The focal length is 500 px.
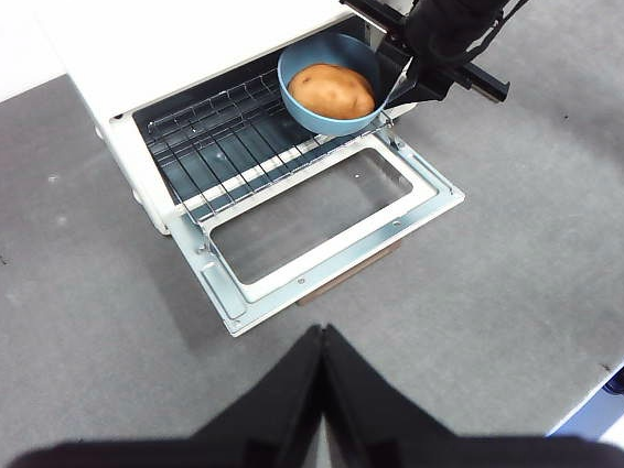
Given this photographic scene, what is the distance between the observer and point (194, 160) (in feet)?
1.944

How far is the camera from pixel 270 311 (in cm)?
48.0

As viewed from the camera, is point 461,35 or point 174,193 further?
point 174,193

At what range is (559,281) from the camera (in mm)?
532

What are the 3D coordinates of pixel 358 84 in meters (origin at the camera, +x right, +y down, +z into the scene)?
(0.048, -0.154, 0.517)

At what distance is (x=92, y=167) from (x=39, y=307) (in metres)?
0.199

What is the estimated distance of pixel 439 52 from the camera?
0.448m

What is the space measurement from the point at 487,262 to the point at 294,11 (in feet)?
1.077

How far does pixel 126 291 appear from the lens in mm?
555

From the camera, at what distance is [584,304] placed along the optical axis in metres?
0.515

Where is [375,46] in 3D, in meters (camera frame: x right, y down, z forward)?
(0.068, -0.200, 0.537)

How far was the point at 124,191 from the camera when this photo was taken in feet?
2.082

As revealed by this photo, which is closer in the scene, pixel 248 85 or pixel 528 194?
pixel 528 194

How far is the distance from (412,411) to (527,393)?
44.3cm

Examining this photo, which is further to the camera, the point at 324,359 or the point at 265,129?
the point at 265,129

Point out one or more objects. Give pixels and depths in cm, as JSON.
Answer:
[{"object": "potato", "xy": [333, 91], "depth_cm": 50.6}]

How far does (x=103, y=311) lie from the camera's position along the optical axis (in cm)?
54.3

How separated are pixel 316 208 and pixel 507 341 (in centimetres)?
25.9
